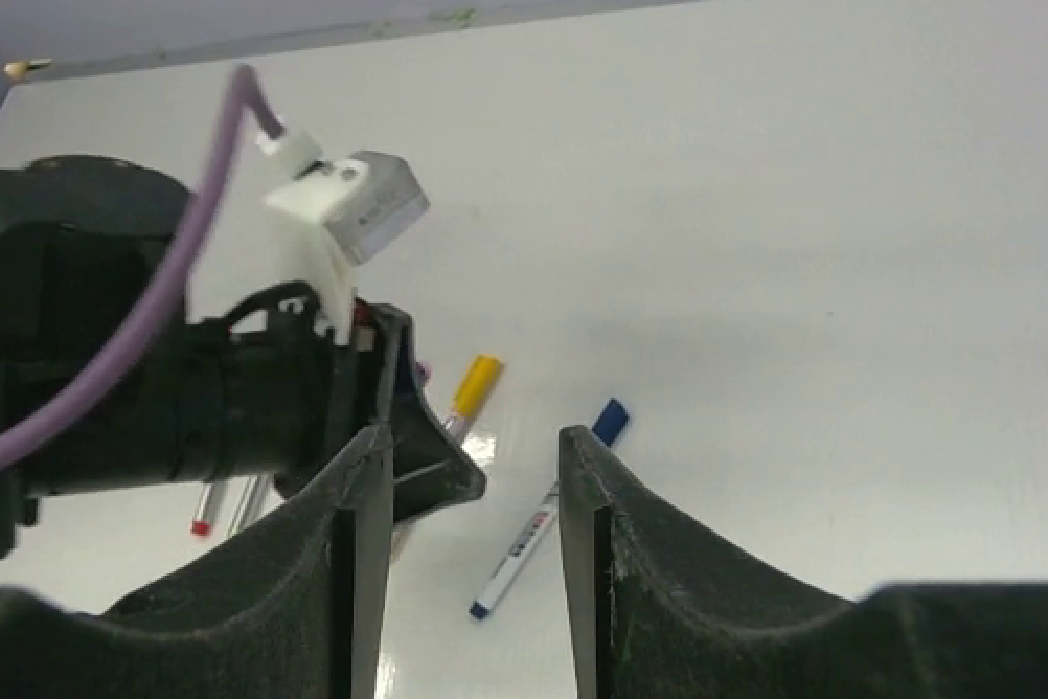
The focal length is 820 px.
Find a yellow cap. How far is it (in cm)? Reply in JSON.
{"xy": [477, 381], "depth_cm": 49.5}
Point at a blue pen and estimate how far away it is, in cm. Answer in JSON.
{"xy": [613, 419], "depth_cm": 45.6}
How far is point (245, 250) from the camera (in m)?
0.617
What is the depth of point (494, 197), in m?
0.562
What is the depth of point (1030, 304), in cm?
41.7
